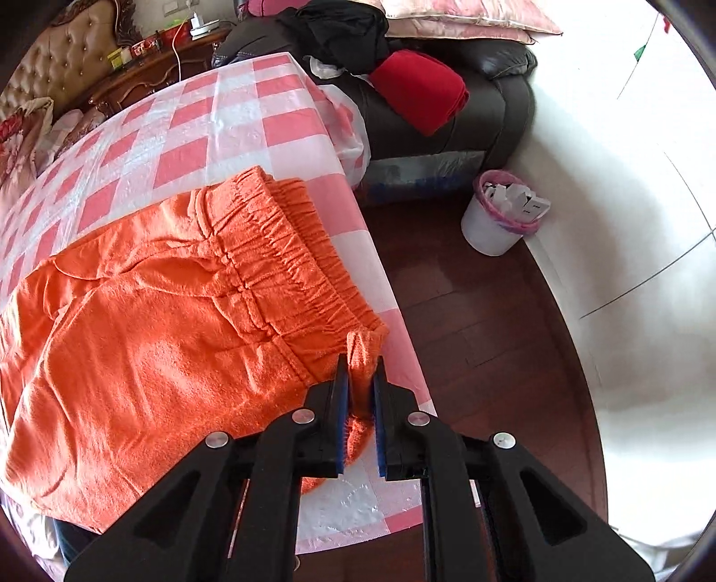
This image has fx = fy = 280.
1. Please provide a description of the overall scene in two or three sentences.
A black two-jawed gripper is holding the edge of an orange garment with a gathered waistband, which lies on a covered surface. Behind it are a dark sofa piled with fabric items and pillows, a tufted headboard, and a wooden cabinet with small items on top. A small waste bin stands on the floor near a pale wall.
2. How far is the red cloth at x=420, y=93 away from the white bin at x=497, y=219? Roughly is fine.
42 cm
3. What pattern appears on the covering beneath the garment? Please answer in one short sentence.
The covering has a checked pattern in pinkish red and white.
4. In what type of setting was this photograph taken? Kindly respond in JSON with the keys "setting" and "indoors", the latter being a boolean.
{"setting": "a furnished room in a home", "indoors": true}
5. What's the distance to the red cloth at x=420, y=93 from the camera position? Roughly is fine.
44 cm
